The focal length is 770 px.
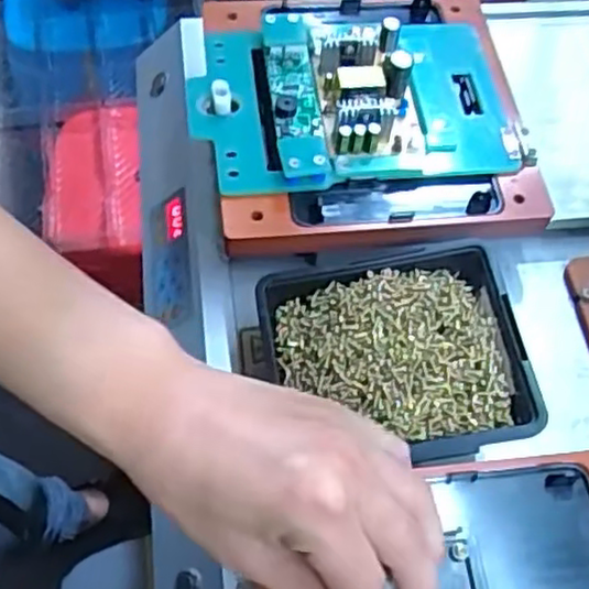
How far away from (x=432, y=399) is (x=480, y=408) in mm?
26

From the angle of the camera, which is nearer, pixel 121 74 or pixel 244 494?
pixel 244 494

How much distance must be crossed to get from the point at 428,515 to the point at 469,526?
48 millimetres

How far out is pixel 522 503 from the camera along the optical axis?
37.3 cm

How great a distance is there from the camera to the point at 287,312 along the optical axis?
448 millimetres

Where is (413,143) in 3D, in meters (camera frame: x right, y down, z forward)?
(0.073, -0.093, 0.471)

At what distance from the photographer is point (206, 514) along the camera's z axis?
0.978 ft

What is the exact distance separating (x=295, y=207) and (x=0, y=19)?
38.23 inches

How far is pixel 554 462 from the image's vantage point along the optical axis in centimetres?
38.3

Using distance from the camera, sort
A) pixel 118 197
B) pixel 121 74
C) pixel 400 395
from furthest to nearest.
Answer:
pixel 121 74 → pixel 118 197 → pixel 400 395

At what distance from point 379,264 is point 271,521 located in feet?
0.644

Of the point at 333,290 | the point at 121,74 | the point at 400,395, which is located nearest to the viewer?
the point at 400,395

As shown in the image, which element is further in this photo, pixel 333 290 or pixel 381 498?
pixel 333 290

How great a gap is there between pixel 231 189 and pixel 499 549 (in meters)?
0.245

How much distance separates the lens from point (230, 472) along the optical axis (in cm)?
29.5

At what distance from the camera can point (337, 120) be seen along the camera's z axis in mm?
455

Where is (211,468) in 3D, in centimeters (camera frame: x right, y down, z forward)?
(-3.2, 6.7, 29.7)

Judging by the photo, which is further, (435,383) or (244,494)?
(435,383)

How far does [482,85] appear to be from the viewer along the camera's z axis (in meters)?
0.505

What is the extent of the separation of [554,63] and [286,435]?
1.381 ft

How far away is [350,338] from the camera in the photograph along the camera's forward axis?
16.51 inches

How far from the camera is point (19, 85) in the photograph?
48.78 inches

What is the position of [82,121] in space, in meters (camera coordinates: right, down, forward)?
(-0.313, -0.255, 1.131)
